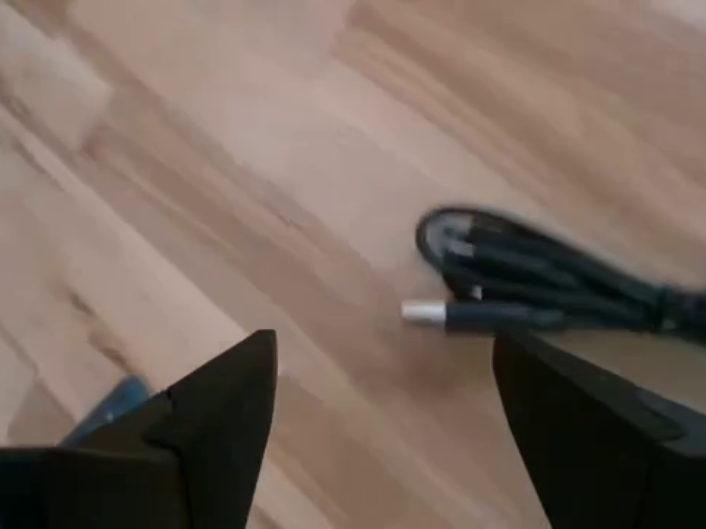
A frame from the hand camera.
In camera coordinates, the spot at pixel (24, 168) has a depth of 24.9 centimeters.
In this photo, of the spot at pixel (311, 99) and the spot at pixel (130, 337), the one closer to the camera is the spot at pixel (311, 99).
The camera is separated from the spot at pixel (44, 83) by 24.5 centimeters.
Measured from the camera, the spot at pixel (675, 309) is 13.1 centimeters away.
